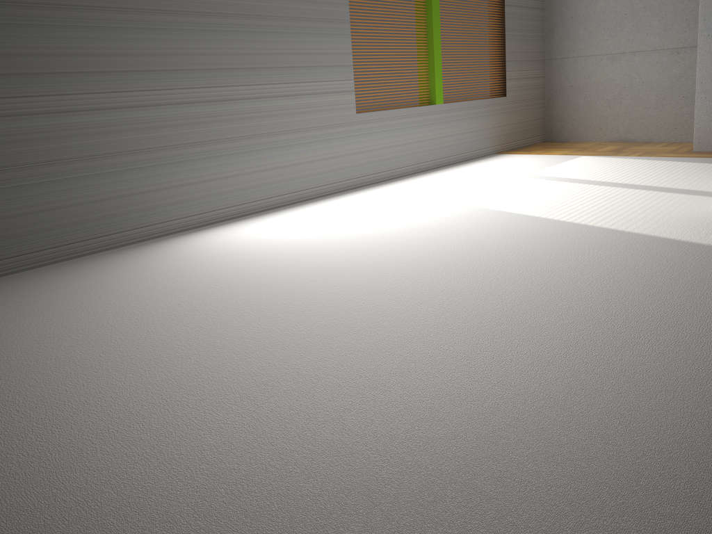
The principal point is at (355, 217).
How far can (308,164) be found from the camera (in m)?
5.08

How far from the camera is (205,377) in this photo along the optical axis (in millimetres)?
1990

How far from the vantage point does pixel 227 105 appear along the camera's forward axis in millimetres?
4422

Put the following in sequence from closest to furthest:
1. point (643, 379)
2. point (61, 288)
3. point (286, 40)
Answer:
point (643, 379) → point (61, 288) → point (286, 40)

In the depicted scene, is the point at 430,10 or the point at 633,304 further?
the point at 430,10

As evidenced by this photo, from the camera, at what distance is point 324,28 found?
5090 mm

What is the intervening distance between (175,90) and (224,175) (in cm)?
70

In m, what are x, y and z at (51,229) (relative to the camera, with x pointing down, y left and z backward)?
(0.07, 1.77, -3.57)

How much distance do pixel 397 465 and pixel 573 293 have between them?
4.44ft

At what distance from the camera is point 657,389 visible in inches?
67.7

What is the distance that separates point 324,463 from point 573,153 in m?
6.20

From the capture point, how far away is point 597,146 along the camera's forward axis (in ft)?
24.5

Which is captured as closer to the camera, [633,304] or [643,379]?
[643,379]

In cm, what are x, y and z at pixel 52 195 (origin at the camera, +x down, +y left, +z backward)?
(-13, 176, -356)

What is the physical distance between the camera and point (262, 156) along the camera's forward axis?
185 inches

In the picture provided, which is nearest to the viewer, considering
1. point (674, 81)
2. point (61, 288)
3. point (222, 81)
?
point (61, 288)

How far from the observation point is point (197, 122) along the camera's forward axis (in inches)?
167

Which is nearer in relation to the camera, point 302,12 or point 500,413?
point 500,413

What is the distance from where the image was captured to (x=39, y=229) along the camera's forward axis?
11.6 ft

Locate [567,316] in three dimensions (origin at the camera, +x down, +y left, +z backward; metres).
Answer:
(0.37, -0.79, -2.28)

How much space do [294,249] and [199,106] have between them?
139 centimetres

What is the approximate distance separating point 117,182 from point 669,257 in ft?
10.3

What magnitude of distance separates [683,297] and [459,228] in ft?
5.05
